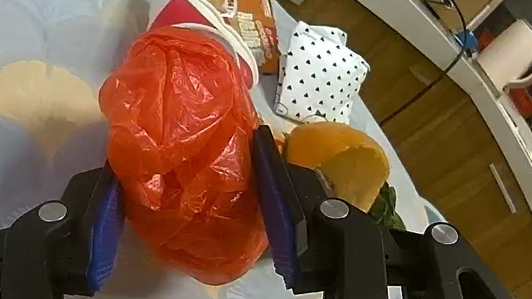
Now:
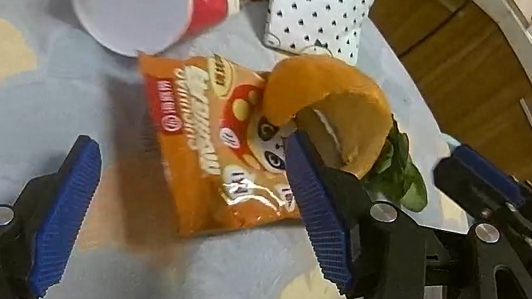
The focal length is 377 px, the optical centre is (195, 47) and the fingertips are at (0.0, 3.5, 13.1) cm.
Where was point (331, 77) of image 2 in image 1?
[349, 137]
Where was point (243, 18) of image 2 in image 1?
[258, 90]
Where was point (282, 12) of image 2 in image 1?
[291, 86]
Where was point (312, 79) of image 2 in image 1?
[334, 138]
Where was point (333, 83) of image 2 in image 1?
[351, 141]
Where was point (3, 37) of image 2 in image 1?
[76, 93]
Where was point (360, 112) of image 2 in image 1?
[357, 169]
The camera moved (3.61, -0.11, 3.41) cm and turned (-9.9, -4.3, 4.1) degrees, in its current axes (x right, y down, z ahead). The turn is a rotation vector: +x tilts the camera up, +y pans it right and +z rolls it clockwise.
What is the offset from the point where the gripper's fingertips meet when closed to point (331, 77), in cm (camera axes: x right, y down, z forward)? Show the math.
Match in image 1: (349, 137)
Lens distortion: too large to triangulate
Depth by eye: about 15.2 cm
Right of the camera: about 5.8 cm
Down from the camera: about 1.3 cm
Offset = (right, down, depth) - fingertips = (5.8, 1.3, 15.2) - (0.0, 3.5, 13.1) = (5.8, -2.2, 2.1) cm
If I closed now, would that point be between the fingertips? no
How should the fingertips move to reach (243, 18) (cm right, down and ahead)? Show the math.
Match in image 1: (258, 90)
Lens distortion: small
With the camera's turn undone = (258, 90) rotated by (9.9, 4.3, -4.1) degrees = (288, 19)
Disparity in x = 288 - 243 = 45 px
Pixels from centre = 288 - 195 = 93 px
Depth = (focal length * move right - pixels from centre * move ahead) / disparity = (377 * 3.61 - 93 * 3.41) / 45 = (1360.97 - 317.13) / 45 = 1043.84 / 45 = 23.2 cm
Right of the camera = (x - centre x) * depth / focal length = (243 - 195) * 23.2 / 377 = 3.0 cm
Down from the camera = (y - centre y) * depth / focal length = (18 - 47) * 23.2 / 377 = -1.8 cm
Offset = (right, down, depth) - fingertips = (3.0, -1.8, 23.2) - (0.0, 3.5, 13.1) = (3.0, -5.3, 10.1) cm
If I closed now, would that point be between the fingertips? no
